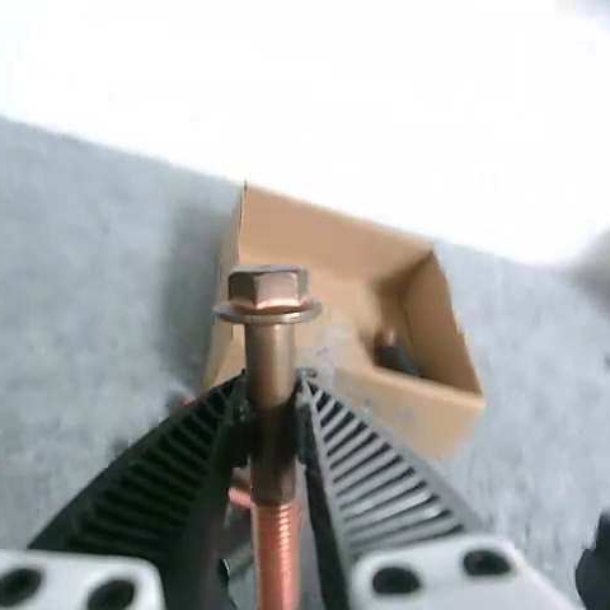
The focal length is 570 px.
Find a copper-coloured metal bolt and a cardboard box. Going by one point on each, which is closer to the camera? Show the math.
Copper-coloured metal bolt: at (270, 299), depth ≈ 11.3 cm
Cardboard box: at (376, 278), depth ≈ 44.6 cm
Depths: 11.3 < 44.6
Answer: copper-coloured metal bolt
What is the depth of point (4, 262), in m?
0.333
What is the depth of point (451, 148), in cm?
49.7
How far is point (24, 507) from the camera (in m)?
0.242
